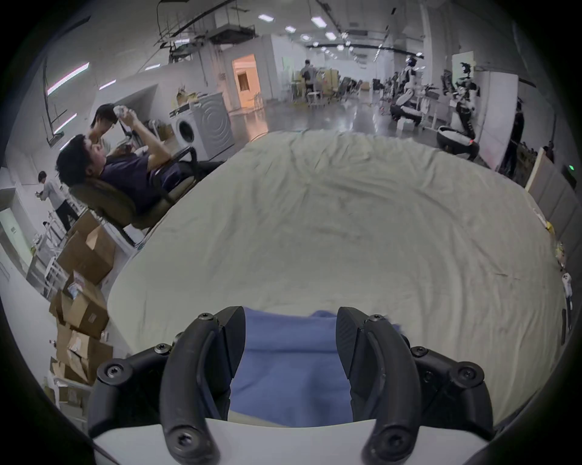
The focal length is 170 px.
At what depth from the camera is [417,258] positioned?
0.267 metres

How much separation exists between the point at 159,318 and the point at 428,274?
1.714ft

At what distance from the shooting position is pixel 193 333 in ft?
0.219

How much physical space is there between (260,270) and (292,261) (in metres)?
0.059

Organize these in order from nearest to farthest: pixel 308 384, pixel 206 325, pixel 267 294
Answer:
pixel 206 325
pixel 308 384
pixel 267 294

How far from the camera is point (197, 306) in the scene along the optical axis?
269 millimetres

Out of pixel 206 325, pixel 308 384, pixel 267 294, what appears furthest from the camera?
pixel 267 294

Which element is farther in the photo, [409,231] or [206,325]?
[409,231]

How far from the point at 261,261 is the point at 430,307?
1.026 feet

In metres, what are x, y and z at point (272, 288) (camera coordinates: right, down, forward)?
(-0.031, 0.093, 0.282)

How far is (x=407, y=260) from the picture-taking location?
26.9cm

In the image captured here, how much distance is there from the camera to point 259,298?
272 millimetres

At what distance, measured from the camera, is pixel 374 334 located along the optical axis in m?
0.071

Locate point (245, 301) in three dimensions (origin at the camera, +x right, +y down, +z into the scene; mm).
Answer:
(-77, 115, 271)

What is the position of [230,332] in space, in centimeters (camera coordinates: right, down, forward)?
(-3.7, 6.1, 9.1)

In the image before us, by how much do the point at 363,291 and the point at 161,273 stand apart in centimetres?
42.4

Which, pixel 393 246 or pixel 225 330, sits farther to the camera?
pixel 393 246

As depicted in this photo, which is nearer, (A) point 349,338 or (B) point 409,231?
(A) point 349,338

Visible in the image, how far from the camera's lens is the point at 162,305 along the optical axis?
0.271 meters

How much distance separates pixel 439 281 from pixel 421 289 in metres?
0.042

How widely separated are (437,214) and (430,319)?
0.218 meters

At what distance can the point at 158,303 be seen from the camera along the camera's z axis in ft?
0.897

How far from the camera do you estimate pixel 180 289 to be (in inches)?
11.54
